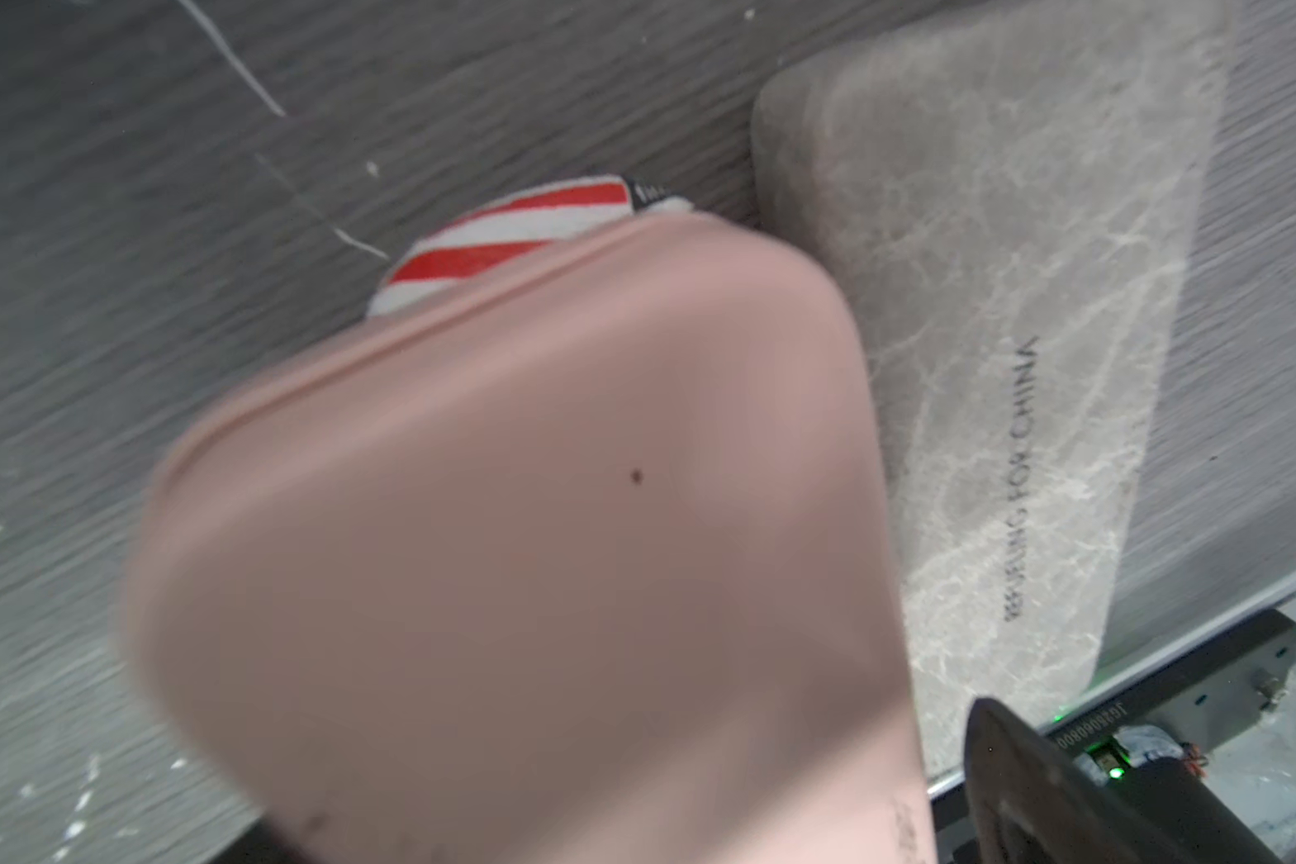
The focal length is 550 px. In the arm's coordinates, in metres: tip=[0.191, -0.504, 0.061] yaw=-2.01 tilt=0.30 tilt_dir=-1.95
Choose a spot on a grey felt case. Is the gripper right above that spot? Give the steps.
Grey felt case: at (992, 332)
Where the gripper would land: (684, 735)
Offset right in the image ≈ 0.054 m
Offset up in the image ≈ 0.060 m
Image right, in the arm's axes = (cos(yaw), sin(yaw)) = (cos(-2.01), sin(-2.01)) = (-0.425, -0.905)
Image up, in the arm's axes = (-sin(yaw), cos(yaw)) = (0.905, -0.425)
Move = offset right × image right + offset up × image up = 0.054 × (-0.425, -0.905) + 0.060 × (0.905, -0.425) = (0.031, -0.074) m
New position = tip + move = (0.191, -0.504) + (0.031, -0.074) = (0.222, -0.578) m
Distance to move = √(0.031² + (-0.074)²) = 0.080 m
Lined up (within 0.02 m)? 0.080 ≥ 0.02, so no
